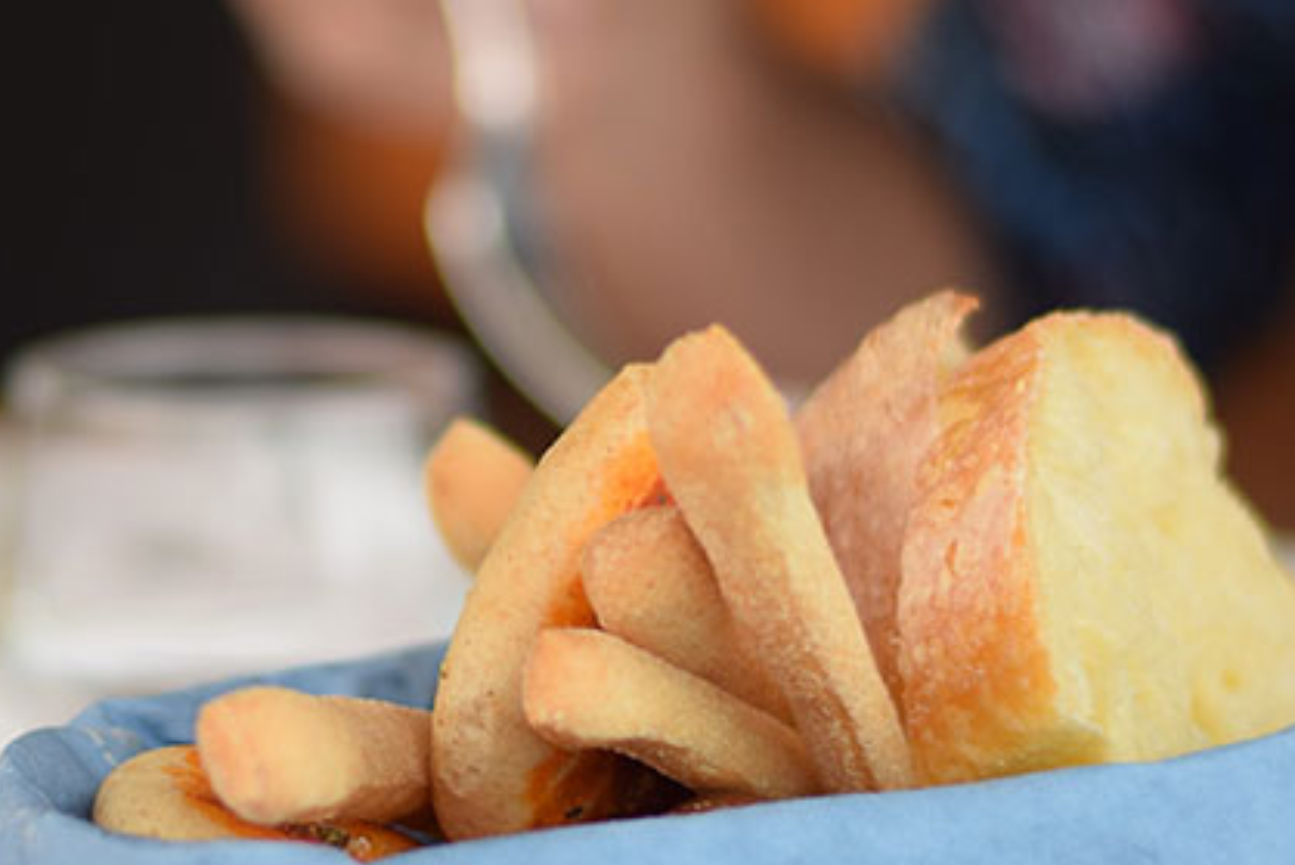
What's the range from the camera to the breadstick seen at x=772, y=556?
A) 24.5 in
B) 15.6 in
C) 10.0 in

A)

